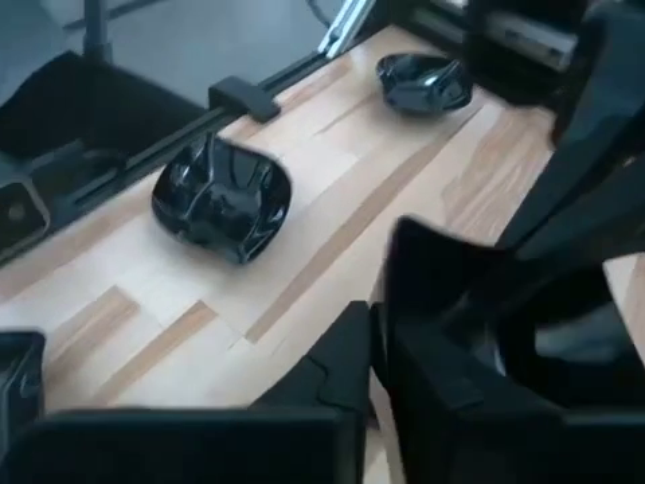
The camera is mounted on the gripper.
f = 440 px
Point x=456, y=293 — depth? Tell me briefly.

About 4.7 in from the camera.

Which is closest to the camera between point x=323, y=128 and point x=546, y=124? Answer in a sentence.

The nearer one is point x=323, y=128.

More than 1 in between the camera and point x=368, y=359? (Y/N)

Y.

